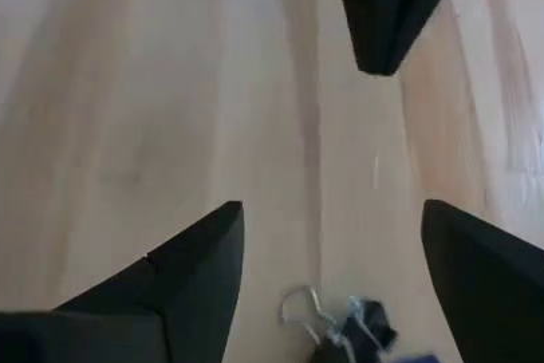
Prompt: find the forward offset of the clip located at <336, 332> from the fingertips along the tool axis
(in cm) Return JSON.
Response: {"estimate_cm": 3.5}

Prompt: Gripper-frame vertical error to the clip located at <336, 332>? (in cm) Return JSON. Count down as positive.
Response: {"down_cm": 6.7}

